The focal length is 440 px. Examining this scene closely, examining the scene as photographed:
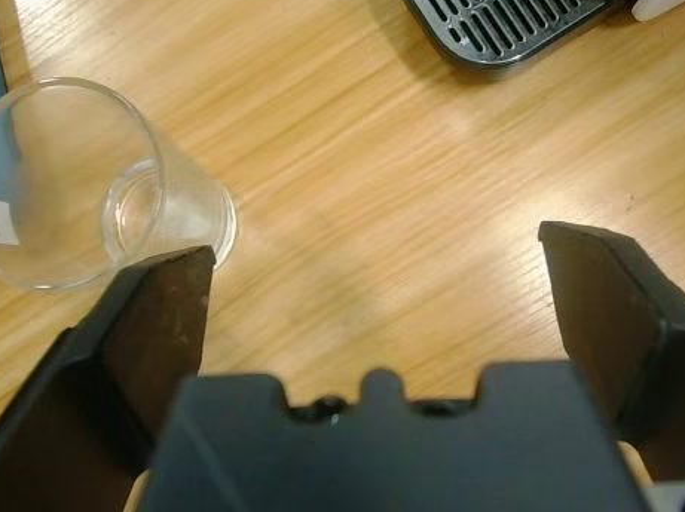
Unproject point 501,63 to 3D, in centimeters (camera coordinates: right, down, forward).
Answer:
(7.2, -8.8, 20.1)

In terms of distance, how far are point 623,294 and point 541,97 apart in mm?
175

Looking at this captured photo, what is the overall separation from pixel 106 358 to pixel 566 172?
8.57 inches

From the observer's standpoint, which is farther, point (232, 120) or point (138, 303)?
point (232, 120)

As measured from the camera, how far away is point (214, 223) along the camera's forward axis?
200 mm

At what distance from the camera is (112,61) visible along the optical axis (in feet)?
0.80

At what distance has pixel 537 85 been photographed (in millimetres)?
224

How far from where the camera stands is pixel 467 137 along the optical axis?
0.23 metres

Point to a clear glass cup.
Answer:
(64,183)

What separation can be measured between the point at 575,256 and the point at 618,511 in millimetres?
69

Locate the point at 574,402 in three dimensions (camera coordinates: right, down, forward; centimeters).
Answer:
(2.8, 1.8, 5.0)

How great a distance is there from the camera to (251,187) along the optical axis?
23.3 cm

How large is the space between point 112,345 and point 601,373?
0.309ft

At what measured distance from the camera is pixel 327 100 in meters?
0.23

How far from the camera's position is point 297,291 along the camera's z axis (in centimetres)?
22.6

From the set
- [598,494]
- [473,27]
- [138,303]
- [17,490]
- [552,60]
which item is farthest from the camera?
[552,60]

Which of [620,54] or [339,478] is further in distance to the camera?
[620,54]

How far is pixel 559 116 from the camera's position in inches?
8.73
